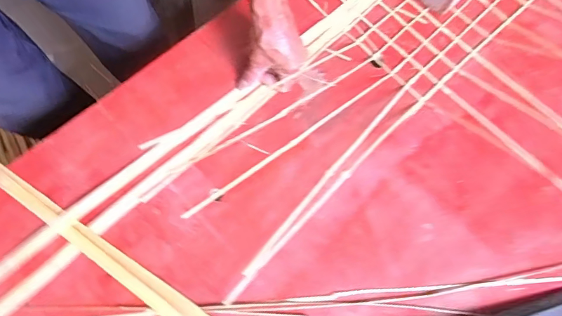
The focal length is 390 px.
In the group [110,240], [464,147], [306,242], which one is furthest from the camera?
[464,147]

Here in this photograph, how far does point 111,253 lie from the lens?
0.48 m

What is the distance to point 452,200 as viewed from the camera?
0.59 metres

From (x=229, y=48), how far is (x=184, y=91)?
9.7 centimetres

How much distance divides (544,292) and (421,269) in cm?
16.9

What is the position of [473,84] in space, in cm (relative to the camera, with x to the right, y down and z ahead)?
(28.9, -10.9, 64.7)

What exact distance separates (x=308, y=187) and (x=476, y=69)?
0.33 metres

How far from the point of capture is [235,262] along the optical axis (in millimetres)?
514

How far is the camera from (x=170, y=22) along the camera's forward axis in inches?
33.98

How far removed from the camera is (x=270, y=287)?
51.7cm

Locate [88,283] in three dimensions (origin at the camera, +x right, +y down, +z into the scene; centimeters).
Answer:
(-25.4, 16.5, 47.9)

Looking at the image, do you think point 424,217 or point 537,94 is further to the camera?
point 537,94

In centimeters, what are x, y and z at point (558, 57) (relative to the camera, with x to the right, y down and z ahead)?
(43.3, -15.6, 69.0)

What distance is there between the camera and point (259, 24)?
1.702 ft

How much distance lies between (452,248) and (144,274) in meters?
0.41

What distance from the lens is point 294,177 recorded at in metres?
0.56

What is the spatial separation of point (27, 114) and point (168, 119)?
25.0 cm

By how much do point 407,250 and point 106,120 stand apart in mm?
457

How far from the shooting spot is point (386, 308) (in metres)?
0.52

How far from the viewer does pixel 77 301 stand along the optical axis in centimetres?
47.1

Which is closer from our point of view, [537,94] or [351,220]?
[351,220]

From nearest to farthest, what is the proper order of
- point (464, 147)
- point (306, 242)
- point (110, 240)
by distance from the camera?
point (110, 240) → point (306, 242) → point (464, 147)

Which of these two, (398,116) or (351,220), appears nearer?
(351,220)
